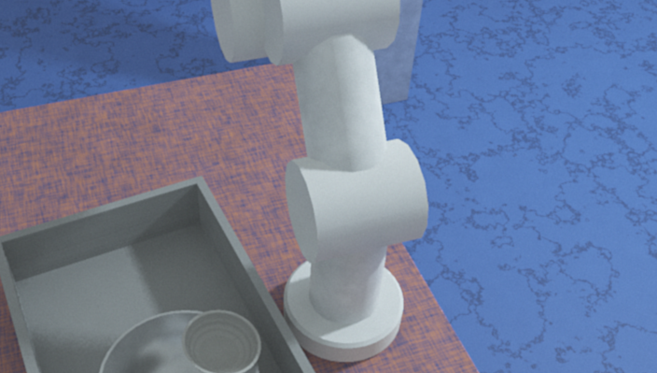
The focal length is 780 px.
Question: Please determine whether point (218, 237) is closer to the camera than point (474, 70).
Answer: Yes

Question: Estimate how far from the lens the bowl near (221, 343) is. Use centimetres. Reply in plain English.
Answer: Close to 82.1 centimeters.

Question: Say the depth of point (123, 127). Use centimetres. Reply in plain English.
Answer: 115.4 centimeters from the camera.

